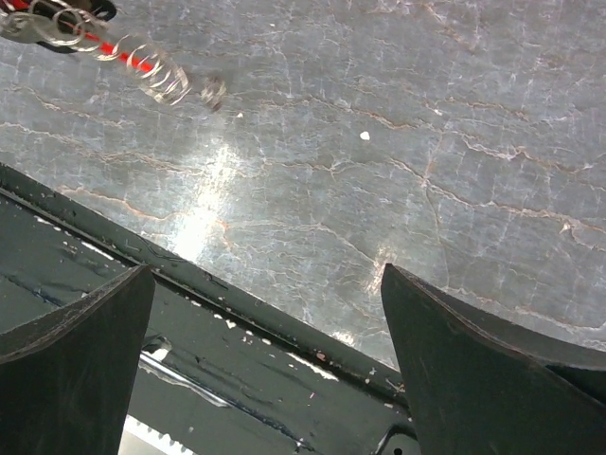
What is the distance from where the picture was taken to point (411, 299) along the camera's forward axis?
123 millimetres

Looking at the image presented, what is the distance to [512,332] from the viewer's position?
91 mm

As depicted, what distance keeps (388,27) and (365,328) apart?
0.229 m

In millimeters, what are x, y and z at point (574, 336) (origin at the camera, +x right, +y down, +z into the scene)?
(195, 79, 309)

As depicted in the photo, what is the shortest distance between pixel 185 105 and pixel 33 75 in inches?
5.51

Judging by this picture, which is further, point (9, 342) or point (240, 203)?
point (240, 203)

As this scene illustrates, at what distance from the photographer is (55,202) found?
336 millimetres

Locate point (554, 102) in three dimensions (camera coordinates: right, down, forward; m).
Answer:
(0.179, -0.089, 0.304)

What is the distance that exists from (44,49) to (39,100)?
43 mm

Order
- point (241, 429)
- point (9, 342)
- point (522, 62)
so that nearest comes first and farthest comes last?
point (9, 342), point (522, 62), point (241, 429)

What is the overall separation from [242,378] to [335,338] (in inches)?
3.21

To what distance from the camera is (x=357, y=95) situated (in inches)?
12.33

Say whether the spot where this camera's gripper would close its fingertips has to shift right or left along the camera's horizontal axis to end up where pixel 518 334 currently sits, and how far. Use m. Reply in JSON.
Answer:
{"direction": "right", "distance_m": 0.059}

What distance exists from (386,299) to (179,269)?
0.737ft

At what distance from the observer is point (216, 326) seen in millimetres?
327

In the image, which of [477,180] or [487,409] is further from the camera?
[477,180]

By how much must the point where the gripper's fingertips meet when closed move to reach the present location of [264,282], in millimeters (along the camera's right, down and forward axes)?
(-17, 26, 174)

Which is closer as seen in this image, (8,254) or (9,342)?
(9,342)

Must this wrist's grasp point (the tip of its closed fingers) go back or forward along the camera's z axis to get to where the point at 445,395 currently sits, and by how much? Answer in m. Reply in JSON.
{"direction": "back", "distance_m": 0.049}

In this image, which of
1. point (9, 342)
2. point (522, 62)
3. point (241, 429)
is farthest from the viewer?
point (241, 429)

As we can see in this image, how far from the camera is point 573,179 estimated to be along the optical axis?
305 mm

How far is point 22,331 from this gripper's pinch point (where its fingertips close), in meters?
0.080

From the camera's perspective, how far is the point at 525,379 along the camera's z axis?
0.070 metres

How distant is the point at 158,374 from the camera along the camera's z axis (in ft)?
1.075

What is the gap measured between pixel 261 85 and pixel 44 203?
0.213 m

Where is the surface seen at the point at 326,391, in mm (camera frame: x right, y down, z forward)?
(17, 129, 322)

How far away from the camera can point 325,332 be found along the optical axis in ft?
1.053
